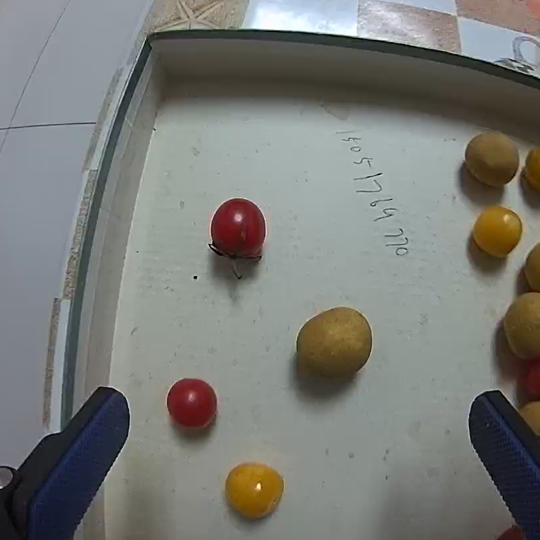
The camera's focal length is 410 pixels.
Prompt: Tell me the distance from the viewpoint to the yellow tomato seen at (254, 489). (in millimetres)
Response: 137 millimetres

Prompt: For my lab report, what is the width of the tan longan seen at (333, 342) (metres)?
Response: 0.027 metres

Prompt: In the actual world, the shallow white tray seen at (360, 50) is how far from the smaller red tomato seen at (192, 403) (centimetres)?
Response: 16.2 centimetres

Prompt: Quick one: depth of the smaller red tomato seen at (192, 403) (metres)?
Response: 0.144 metres

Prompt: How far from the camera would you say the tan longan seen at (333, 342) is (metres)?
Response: 0.141 metres

